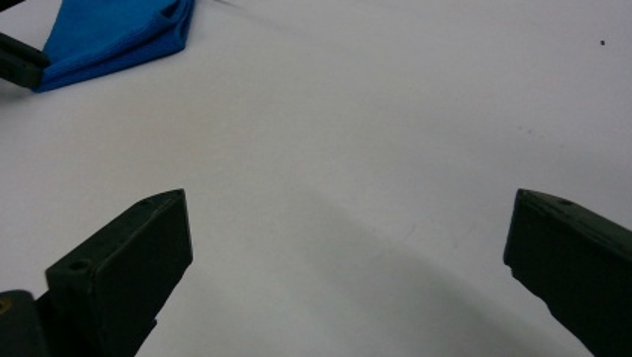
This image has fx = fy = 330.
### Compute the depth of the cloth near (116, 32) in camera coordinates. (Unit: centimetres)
30.4

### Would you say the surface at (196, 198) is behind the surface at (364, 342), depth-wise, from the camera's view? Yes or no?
yes

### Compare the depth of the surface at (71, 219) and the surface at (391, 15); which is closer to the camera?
surface at (71, 219)

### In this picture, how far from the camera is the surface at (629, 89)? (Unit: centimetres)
16.6

